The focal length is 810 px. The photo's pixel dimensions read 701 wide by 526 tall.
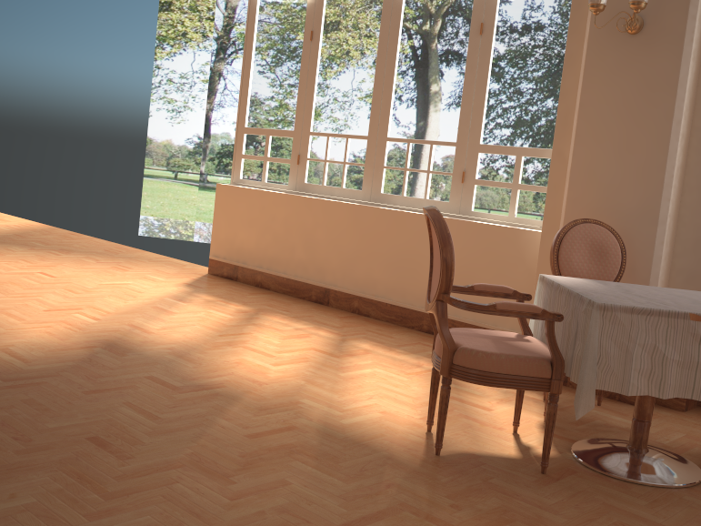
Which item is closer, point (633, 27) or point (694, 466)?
point (694, 466)

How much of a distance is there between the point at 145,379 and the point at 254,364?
25.4 inches

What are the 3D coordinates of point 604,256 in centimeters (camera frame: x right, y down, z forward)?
(127, -3, 399)

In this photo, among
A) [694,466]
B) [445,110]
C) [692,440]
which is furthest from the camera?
[445,110]

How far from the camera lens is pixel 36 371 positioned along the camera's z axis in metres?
3.62

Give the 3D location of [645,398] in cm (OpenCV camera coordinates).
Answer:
(117, 53, 314)

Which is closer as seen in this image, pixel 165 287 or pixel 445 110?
pixel 445 110

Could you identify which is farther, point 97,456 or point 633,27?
point 633,27

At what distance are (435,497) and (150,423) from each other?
1.13 metres

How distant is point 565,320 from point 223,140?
1052cm

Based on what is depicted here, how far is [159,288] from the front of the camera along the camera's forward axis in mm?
6118

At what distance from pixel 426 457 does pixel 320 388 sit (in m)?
0.92

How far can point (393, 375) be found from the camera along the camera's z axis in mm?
4220

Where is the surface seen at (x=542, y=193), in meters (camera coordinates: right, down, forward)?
(1.22, -0.44, 5.05)

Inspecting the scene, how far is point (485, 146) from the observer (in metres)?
5.33

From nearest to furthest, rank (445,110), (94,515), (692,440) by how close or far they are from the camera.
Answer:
(94,515)
(692,440)
(445,110)

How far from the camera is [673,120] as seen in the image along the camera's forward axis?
156 inches

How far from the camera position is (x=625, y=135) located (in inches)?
163

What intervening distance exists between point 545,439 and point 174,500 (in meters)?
1.34

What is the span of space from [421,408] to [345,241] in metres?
2.52

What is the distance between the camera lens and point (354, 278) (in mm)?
5964

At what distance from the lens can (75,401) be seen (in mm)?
3258

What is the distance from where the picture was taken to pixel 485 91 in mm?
5331
